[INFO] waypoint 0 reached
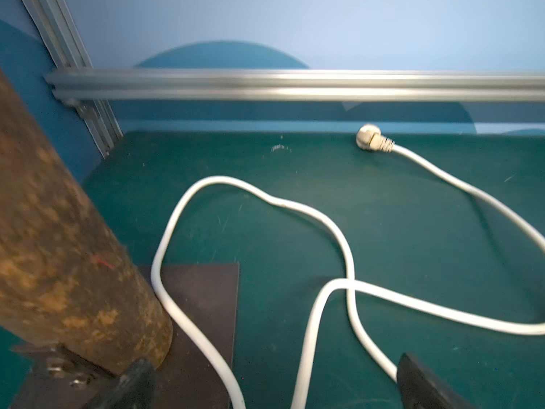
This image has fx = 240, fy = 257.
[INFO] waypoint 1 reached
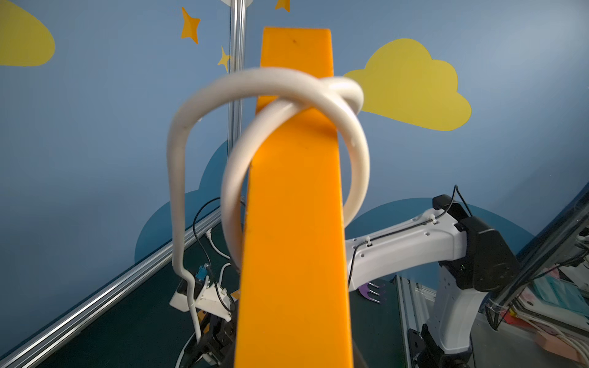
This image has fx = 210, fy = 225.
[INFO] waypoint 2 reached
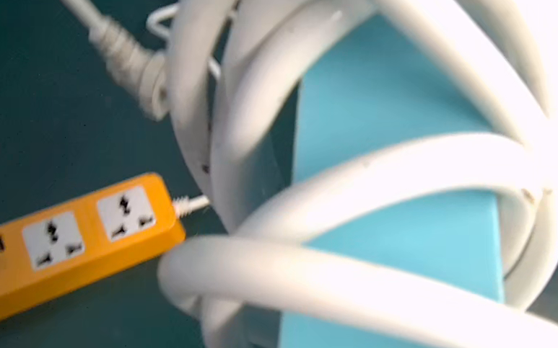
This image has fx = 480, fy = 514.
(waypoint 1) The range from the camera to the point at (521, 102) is 49.4 cm.
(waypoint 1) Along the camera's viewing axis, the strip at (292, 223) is 6.0 cm out.
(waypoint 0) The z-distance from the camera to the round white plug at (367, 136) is 33.9 cm.
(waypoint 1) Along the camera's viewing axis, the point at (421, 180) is 62.0 cm out.
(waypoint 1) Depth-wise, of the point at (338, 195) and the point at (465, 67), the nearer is the point at (338, 195).
